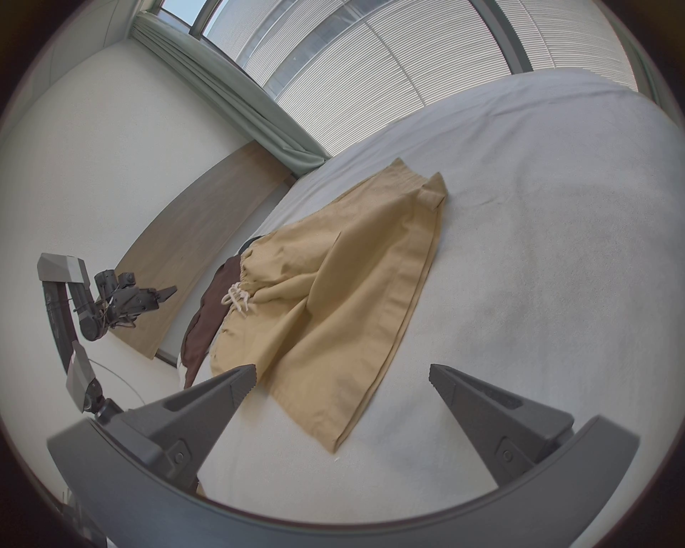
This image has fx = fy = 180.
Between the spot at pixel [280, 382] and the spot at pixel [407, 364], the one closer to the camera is the spot at pixel [407, 364].
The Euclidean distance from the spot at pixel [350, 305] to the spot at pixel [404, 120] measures 0.888 m.
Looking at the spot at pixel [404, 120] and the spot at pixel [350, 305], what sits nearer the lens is the spot at pixel [350, 305].
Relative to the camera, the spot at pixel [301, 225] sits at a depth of 0.396 m.
